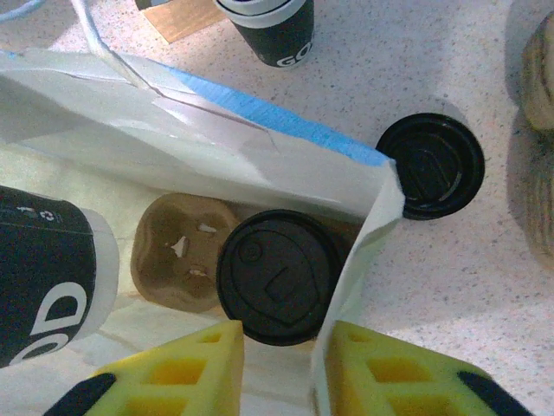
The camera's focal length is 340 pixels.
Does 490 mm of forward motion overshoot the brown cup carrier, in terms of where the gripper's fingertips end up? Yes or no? Yes.
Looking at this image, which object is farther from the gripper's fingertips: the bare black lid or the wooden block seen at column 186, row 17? wooden block
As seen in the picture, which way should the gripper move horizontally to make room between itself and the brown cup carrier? right
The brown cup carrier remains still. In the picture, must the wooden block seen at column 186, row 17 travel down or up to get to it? down
